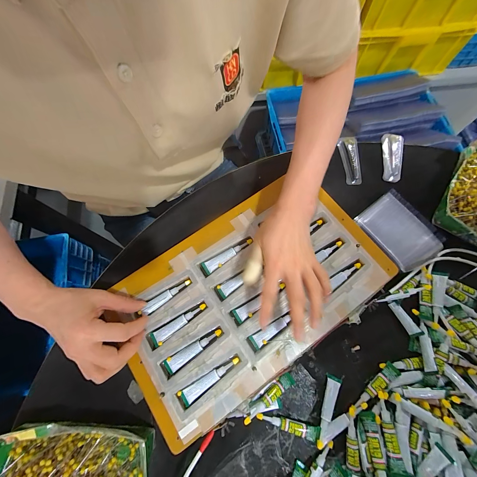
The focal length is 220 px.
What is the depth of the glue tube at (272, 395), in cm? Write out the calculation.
Endpoints: (290, 374), (244, 424)
True size ≈ 9.3 cm
Apparent size = √((290 - 244)² + (424 - 374)²) = 68 px
Depth = focal length · true size / apparent size = 220 · 9.3 / 68 = 30.1 cm
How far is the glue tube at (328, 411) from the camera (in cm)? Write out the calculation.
Endpoints: (334, 376), (321, 448)
True size ≈ 10.1 cm
Apparent size = √((334 - 321)² + (448 - 376)²) = 73 px
Depth = focal length · true size / apparent size = 220 · 10.1 / 73 = 30.4 cm
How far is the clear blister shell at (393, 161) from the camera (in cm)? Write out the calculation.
Endpoints: (392, 134), (392, 183)
True size ≈ 9.5 cm
Apparent size = 183 - 134 = 49 px
Depth = focal length · true size / apparent size = 220 · 9.5 / 49 = 42.7 cm
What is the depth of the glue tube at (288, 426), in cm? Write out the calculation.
Endpoints: (257, 418), (319, 435)
True size ≈ 8.8 cm
Apparent size = √((319 - 257)² + (435 - 418)²) = 64 px
Depth = focal length · true size / apparent size = 220 · 8.8 / 64 = 30.3 cm
